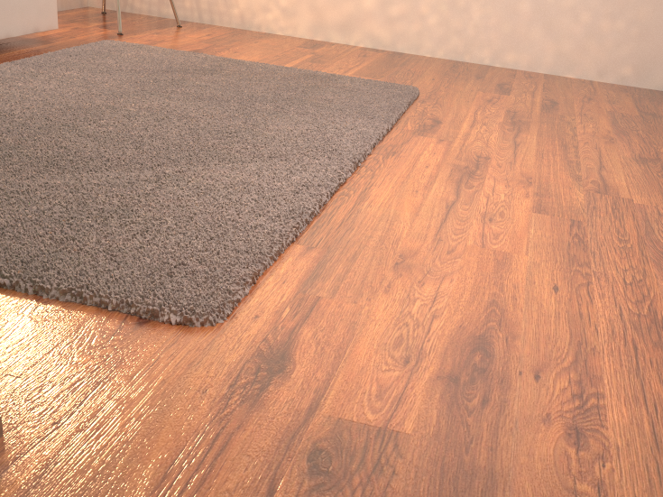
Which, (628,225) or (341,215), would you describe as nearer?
(341,215)

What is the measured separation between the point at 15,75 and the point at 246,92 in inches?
27.9

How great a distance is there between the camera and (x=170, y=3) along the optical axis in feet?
12.7

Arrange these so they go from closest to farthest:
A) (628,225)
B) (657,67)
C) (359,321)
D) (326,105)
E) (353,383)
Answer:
1. (353,383)
2. (359,321)
3. (628,225)
4. (326,105)
5. (657,67)

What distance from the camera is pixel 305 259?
58.0 inches

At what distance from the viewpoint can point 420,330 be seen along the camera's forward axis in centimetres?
125

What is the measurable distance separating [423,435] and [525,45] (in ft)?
10.3

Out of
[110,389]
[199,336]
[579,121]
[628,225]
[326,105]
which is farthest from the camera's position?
[579,121]

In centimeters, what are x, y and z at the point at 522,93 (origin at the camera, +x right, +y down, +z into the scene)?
(77, -62, 327)

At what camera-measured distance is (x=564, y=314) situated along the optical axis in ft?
4.47

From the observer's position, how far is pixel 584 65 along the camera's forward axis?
3.75m

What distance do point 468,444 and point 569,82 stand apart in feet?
9.76

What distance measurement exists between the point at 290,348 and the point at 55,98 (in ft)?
4.81

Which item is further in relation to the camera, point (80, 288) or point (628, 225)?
point (628, 225)

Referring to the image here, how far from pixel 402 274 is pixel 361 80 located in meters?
1.72

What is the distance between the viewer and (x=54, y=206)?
60.3 inches

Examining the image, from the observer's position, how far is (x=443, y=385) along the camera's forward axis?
1.10 meters

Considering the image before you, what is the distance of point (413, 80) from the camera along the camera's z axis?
327cm

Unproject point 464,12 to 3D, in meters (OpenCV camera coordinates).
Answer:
(0.62, -1.09, 3.80)

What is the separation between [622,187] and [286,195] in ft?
3.18

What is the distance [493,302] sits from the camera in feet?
4.52

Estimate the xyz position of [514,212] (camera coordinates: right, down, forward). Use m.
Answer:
(0.42, -0.08, 1.85)

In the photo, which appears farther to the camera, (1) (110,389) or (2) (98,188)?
(2) (98,188)
